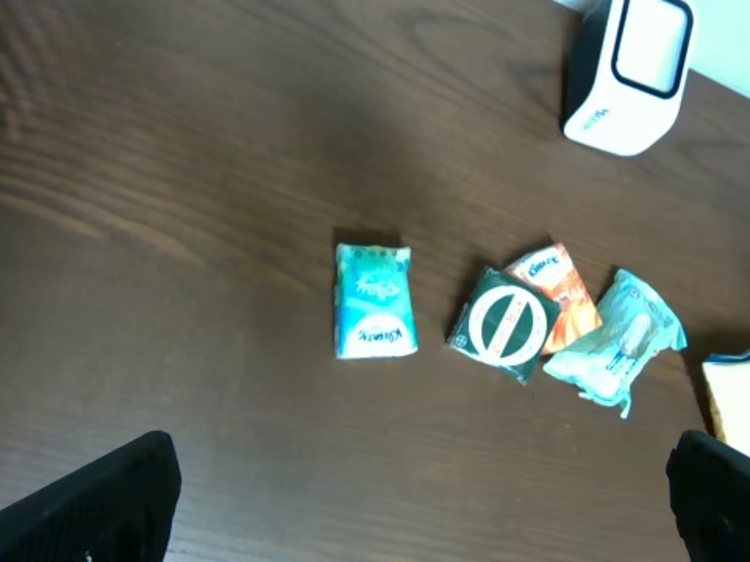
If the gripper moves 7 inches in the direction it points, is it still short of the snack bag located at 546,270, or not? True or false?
True

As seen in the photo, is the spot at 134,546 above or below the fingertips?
Below

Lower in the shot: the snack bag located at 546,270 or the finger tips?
The finger tips

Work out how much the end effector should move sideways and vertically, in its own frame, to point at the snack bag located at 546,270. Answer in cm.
Right by 9.6 centimeters, then down by 9.1 centimeters

